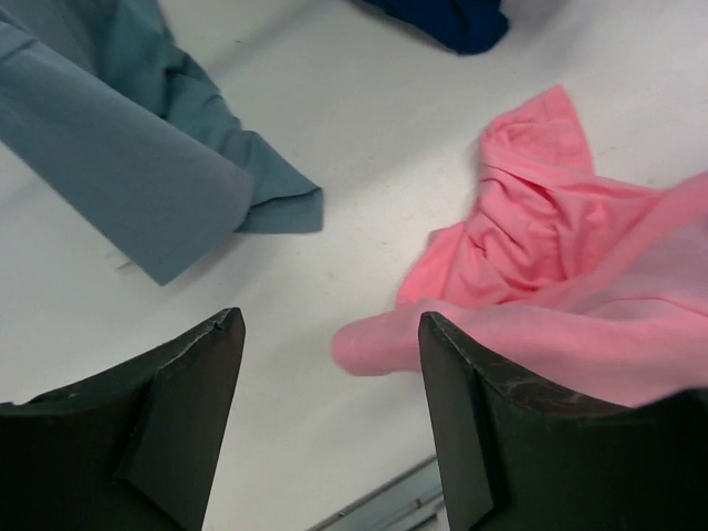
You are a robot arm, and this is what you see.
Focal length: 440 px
From the lens, the grey-blue shirt seen at <123, 145> is about 10.7 inches away.
From the lens, pixel <405, 459> is about 16.3 inches away.
From the lens, the salmon-pink cotton t-shirt seen at <553, 278> is about 16.0 inches away.
From the lens, pixel <329, 477> is about 16.7 inches away.
From the lens, the navy-blue shirt seen at <443, 17> is about 18.3 inches away.
From the lens, pixel <177, 305> is about 19.4 inches away.
The Euclidean distance from the navy-blue shirt seen at <443, 17> to the salmon-pink cotton t-shirt seen at <553, 278> measures 11.8 inches.
Seen from the camera, pixel <545, 263> lies at a depth of 16.0 inches.
